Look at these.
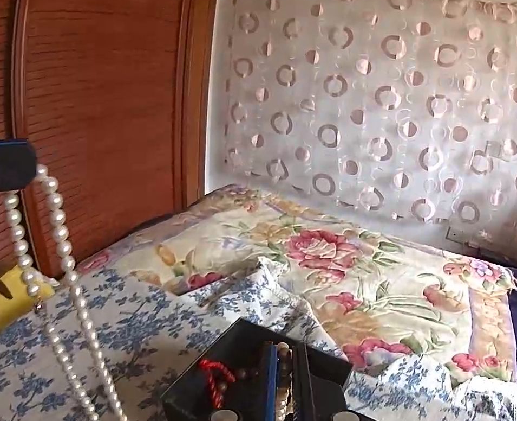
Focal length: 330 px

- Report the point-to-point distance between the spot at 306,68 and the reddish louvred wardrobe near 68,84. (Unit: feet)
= 4.9
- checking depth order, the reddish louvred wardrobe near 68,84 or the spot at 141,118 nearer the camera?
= reddish louvred wardrobe near 68,84
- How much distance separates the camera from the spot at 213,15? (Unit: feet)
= 6.8
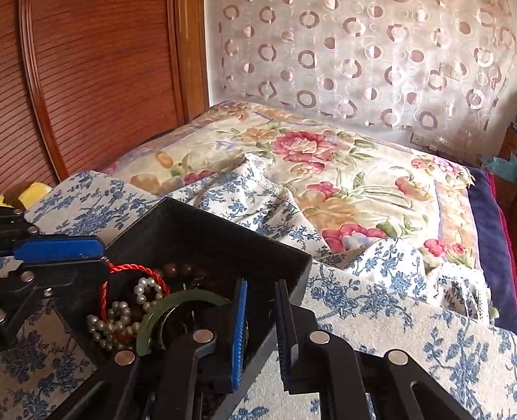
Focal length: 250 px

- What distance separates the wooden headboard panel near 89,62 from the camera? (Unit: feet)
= 2.2
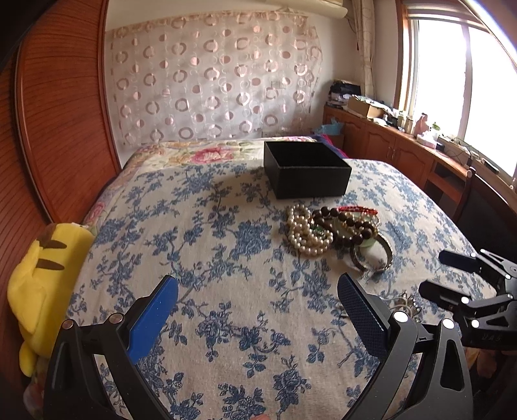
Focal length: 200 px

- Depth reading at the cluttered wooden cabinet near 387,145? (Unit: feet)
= 4.2
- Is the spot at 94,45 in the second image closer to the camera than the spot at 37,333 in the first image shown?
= nope
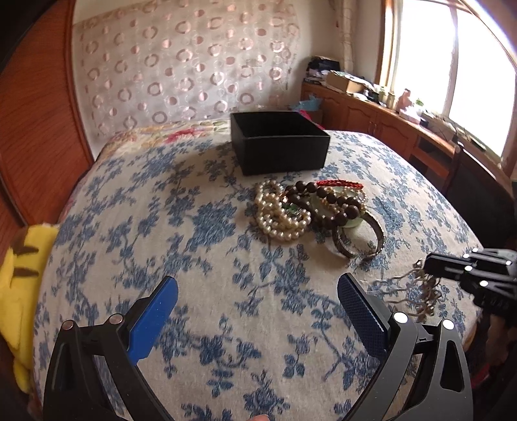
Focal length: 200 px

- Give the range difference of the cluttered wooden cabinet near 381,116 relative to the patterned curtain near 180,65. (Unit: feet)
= -0.8
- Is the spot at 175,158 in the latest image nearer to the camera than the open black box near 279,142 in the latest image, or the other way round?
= open black box near 279,142 in the latest image
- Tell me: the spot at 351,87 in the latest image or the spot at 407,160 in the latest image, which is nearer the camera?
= spot at 407,160 in the latest image
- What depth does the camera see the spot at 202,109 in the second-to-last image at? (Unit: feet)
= 5.9
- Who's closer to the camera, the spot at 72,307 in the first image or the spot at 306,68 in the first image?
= spot at 72,307 in the first image
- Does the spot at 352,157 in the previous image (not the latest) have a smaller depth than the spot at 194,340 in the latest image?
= nope
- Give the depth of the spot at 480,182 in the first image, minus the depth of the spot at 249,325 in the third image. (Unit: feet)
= 4.9
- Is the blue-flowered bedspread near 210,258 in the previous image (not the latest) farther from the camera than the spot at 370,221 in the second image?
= nope
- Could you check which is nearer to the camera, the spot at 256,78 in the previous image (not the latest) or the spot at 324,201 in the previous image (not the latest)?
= spot at 324,201 in the previous image (not the latest)
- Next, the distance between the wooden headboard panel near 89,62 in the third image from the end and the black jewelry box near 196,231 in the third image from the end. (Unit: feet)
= 3.1
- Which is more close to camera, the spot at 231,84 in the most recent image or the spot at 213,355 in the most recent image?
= spot at 213,355 in the most recent image
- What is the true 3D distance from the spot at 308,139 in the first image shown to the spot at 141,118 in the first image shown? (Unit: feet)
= 4.0
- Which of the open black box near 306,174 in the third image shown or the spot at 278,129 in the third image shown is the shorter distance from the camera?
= open black box near 306,174 in the third image shown
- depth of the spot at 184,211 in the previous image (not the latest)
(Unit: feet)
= 1.0
